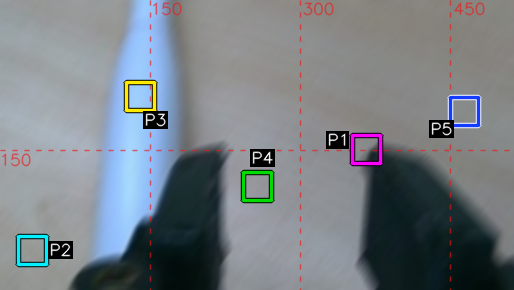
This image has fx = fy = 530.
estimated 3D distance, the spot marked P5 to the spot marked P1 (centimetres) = 3.7
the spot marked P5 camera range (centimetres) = 18.1
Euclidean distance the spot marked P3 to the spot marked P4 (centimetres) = 4.7
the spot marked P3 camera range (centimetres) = 16.3
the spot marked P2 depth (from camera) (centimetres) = 16.5
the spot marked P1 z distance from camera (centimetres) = 17.6
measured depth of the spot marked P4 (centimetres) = 17.2
